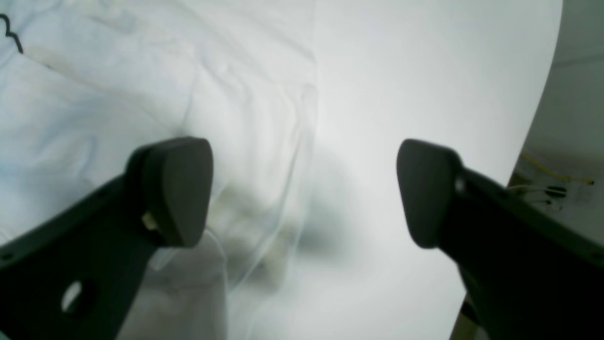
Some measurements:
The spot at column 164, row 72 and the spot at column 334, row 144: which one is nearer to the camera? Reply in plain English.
The spot at column 164, row 72 is closer.
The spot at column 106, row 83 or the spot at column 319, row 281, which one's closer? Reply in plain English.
Pretty sure it's the spot at column 106, row 83.
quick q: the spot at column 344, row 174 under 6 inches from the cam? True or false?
false
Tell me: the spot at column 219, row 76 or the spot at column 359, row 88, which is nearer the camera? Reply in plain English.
The spot at column 219, row 76 is nearer the lens.
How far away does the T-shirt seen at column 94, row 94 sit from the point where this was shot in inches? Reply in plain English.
Looks like 6.8 inches.
